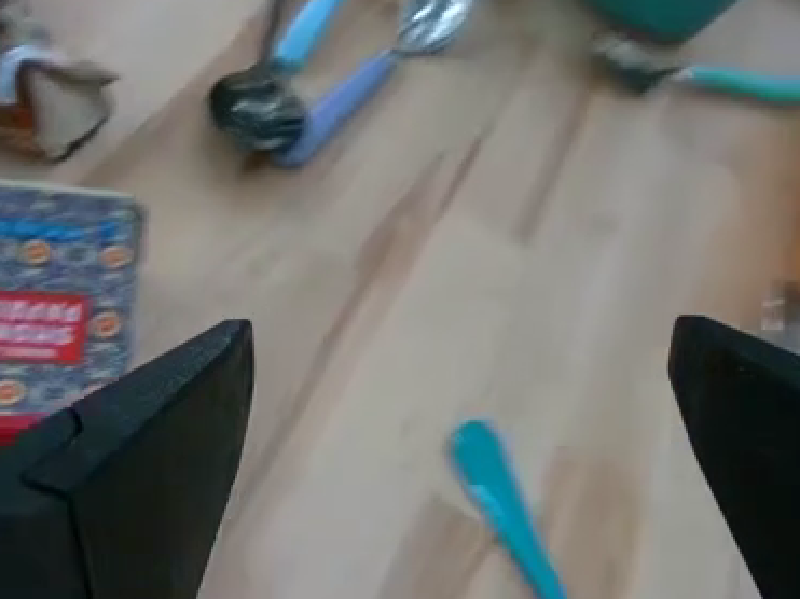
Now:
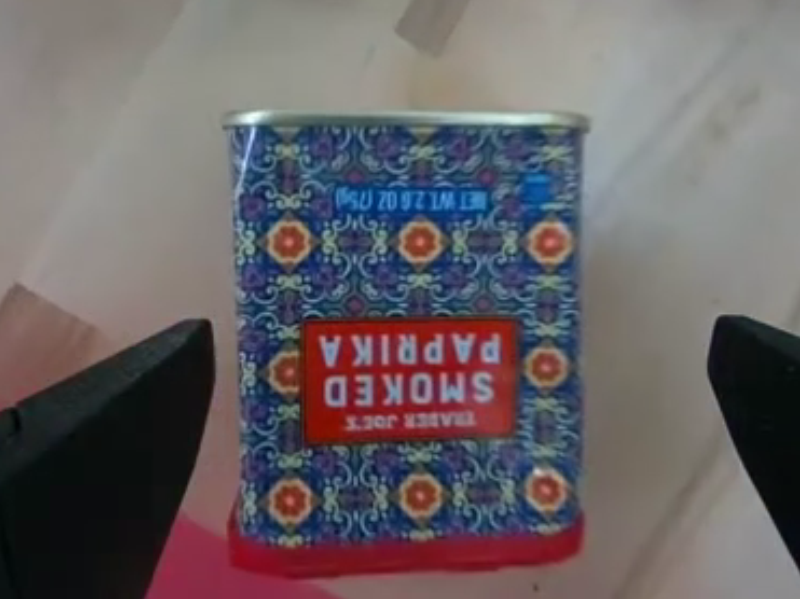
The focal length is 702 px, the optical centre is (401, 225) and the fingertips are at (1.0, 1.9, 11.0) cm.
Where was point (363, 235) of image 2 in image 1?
[1, 245]
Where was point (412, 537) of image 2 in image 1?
out of view
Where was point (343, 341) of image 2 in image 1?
out of view
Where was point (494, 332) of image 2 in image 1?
[77, 303]
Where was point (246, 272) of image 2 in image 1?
out of view
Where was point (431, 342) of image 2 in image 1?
[34, 306]
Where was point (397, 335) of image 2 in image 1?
[12, 300]
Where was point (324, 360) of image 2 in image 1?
out of view
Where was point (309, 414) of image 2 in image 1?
out of view
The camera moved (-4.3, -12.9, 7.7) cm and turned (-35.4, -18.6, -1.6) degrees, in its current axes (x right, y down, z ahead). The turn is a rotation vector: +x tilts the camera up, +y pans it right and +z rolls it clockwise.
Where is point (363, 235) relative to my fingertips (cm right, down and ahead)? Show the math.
Match in image 1: (1, 245)
Lens distortion: small
With the camera's turn undone = (1, 245) rotated by (35.4, 18.6, 1.6) degrees = (230, -227)
Disparity in y = -227 − 235 = -462 px
Pixels from centre = -227 − 225 = -452 px
Depth = (focal length × move down − pixels from centre × move ahead) ÷ disparity = (702 × (-12.9) − (-452) × 7.7) ÷ (-462) = (-9055.8 − (-3480.4)) ÷ (-462) = -5575.4 ÷ (-462) = 12.1 cm
Right of the camera = (x − centre x) × depth ÷ focal length = (363 − 401) × 12.1 ÷ 702 = -0.7 cm
Down from the camera = (y − centre y) × depth ÷ focal length = (235 − 225) × 12.1 ÷ 702 = 0.2 cm
Offset = (right, down, depth) − fingertips = (-0.7, 0.2, 12.1) − (1.0, 1.9, 11.0) = (-1.7, -1.7, 1.1) cm
Would the fingertips close on that exact spot? no
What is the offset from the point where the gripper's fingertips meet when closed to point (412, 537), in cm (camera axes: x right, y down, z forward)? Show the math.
Match in image 1: out of view, so can't triangulate
Estimated depth ≈ 12.1 cm
Right of the camera = (x − centre x) × depth ÷ focal length = (412 − 401) × 12.1 ÷ 702 = 0.2 cm
Down from the camera = (y − centre y) × depth ÷ focal length = (537 − 225) × 12.1 ÷ 702 = 5.4 cm
Offset = (right, down, depth) − fingertips = (0.2, 5.4, 12.1) − (1.0, 1.9, 11.0) = (-0.8, 3.5, 1.1) cm
Would the fingertips close on that exact spot? no
